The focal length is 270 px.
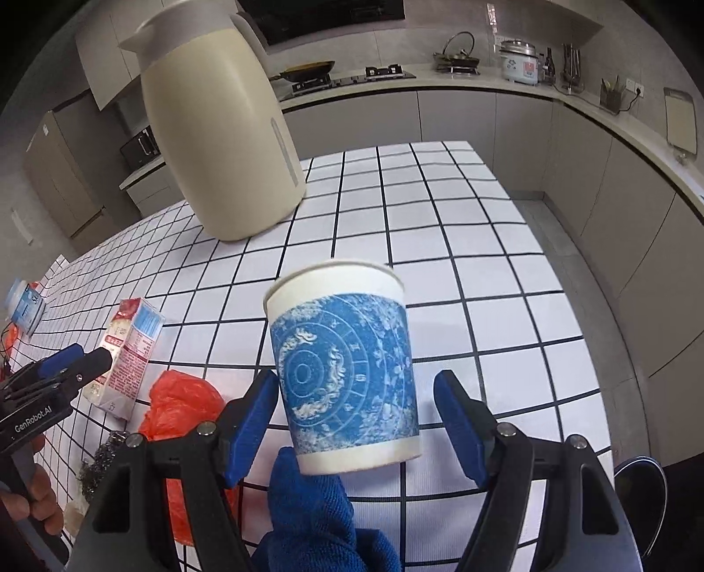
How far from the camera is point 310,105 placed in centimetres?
110.4

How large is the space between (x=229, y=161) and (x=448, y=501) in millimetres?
281

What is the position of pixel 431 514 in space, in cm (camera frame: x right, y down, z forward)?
(3.8, 10.3, 9.8)

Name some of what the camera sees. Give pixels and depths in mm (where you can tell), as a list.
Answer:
- small bottle (24, 306)
- carton (127, 357): 168 mm
- blue patterned paper cup (346, 374): 94 mm
- blue cloth (317, 519): 89 mm

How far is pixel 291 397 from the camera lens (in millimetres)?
99

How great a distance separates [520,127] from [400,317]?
1662 mm

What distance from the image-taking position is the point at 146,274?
274 mm

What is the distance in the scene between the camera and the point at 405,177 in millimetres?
267

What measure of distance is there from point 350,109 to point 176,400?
4.729ft

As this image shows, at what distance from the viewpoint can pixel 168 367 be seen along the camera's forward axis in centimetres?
18.1

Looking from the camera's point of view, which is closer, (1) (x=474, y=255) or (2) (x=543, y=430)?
(2) (x=543, y=430)

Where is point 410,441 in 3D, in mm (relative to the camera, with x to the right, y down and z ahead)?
(21, 52, 90)

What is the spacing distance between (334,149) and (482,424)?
1.531 m

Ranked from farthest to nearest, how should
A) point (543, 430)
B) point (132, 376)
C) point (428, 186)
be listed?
point (428, 186), point (132, 376), point (543, 430)

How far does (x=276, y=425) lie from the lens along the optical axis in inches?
5.59

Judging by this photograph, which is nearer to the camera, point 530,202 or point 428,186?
point 428,186

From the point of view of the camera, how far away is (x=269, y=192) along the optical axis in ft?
0.749

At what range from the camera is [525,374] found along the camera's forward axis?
12.9 cm
